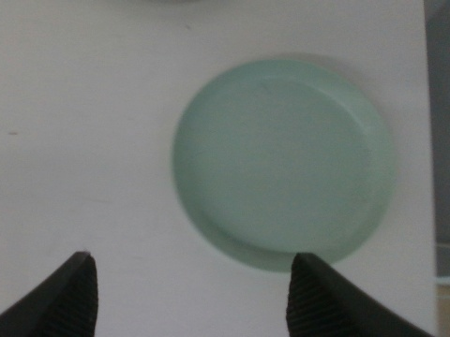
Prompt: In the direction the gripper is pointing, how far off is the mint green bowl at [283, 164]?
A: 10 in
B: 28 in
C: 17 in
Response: A

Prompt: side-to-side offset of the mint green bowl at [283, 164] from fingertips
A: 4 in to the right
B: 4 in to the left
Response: A

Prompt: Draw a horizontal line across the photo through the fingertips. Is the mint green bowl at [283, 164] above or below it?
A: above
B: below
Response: A

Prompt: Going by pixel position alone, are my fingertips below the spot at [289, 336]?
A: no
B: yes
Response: A

